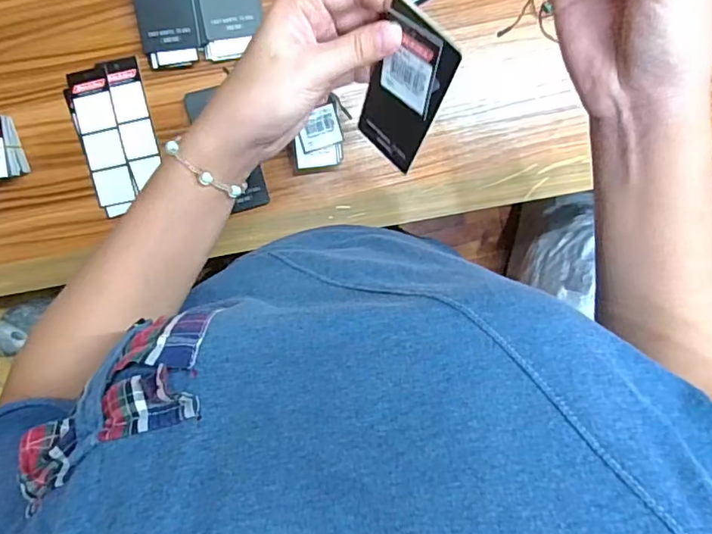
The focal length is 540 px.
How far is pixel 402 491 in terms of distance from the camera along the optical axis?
184 mm

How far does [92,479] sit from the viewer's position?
0.179 meters

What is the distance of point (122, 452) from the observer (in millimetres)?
184

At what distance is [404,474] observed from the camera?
7.46 inches

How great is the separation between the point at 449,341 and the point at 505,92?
349 mm

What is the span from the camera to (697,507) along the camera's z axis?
17.8 centimetres

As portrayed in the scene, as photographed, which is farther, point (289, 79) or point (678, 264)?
point (678, 264)

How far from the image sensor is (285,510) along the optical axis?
17.7 centimetres

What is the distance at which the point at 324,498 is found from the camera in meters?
0.182

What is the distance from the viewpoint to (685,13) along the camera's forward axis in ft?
0.798

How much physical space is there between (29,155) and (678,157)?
1.619ft

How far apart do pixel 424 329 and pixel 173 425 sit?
11.0 cm

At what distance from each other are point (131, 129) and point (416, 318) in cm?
35.5

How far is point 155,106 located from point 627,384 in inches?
16.70

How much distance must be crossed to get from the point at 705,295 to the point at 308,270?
0.230 metres

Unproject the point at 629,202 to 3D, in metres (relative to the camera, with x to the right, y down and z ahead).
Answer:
(0.147, -0.035, 0.307)

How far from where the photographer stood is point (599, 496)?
18.2 cm

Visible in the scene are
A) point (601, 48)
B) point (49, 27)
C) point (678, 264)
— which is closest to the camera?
point (601, 48)

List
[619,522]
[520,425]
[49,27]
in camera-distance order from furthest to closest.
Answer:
[49,27] → [520,425] → [619,522]

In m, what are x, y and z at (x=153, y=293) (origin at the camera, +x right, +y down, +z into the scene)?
(-0.123, 0.016, 0.313)

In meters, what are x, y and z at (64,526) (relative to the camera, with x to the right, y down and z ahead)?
(-0.096, 0.085, 0.167)

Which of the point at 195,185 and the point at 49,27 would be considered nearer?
the point at 195,185
